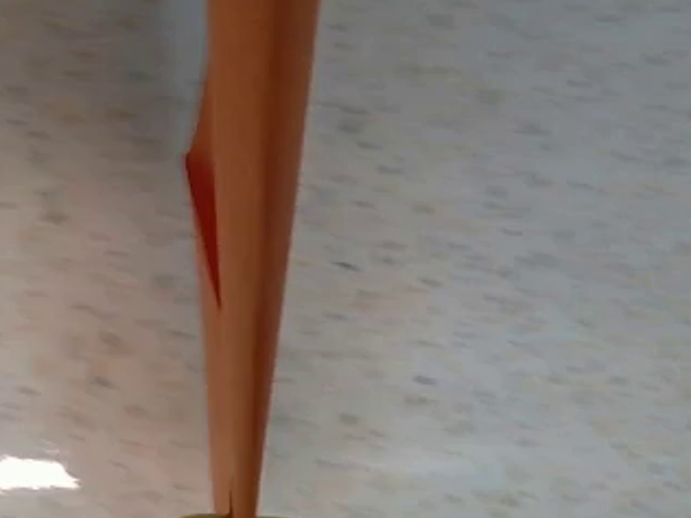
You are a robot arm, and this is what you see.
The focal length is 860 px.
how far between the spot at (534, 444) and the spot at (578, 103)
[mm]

89 millimetres

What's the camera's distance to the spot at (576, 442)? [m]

0.240 metres

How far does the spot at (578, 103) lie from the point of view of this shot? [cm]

21.1 centimetres

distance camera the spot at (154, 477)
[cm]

18.4 centimetres

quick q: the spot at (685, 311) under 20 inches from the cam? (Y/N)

Y

